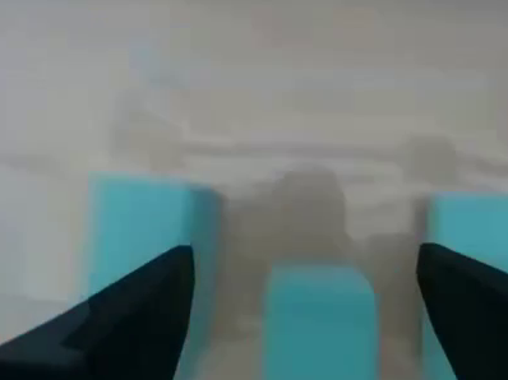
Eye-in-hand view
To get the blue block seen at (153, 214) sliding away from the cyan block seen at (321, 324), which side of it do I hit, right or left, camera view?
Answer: right
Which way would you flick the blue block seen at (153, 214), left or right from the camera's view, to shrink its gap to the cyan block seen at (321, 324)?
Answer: right
